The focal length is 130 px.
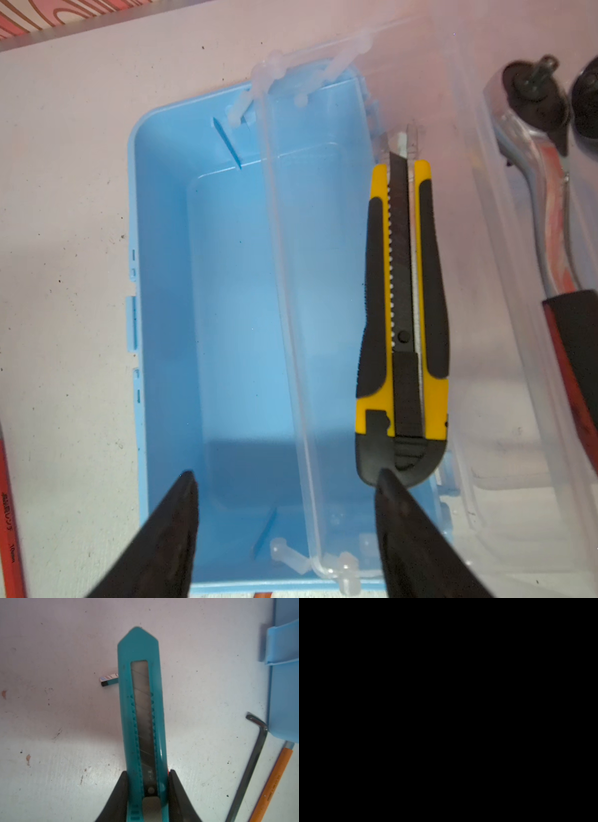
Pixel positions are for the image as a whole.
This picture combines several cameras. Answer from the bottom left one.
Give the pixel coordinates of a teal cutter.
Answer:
[143, 714]

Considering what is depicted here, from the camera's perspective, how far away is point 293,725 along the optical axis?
181mm

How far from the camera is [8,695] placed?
0.381 feet

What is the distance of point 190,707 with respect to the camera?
0.169 metres

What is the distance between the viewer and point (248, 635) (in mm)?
183

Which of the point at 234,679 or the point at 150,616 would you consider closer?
the point at 150,616

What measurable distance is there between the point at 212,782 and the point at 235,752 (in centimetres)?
5.6

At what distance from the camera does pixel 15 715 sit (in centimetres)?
11.9

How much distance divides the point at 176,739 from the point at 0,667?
199mm

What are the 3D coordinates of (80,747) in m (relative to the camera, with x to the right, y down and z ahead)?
(-0.076, 0.040, 0.137)

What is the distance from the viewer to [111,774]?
0.489 feet

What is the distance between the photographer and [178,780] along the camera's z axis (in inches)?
2.83

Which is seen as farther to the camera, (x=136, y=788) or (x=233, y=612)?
(x=233, y=612)

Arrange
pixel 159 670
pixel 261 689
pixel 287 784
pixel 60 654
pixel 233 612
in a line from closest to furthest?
pixel 159 670 → pixel 60 654 → pixel 233 612 → pixel 261 689 → pixel 287 784

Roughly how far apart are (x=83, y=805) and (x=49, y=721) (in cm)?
9.8

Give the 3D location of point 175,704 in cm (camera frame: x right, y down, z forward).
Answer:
(3.3, -0.7, 16.3)

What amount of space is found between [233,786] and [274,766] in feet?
0.288

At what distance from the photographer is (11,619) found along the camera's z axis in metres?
0.112
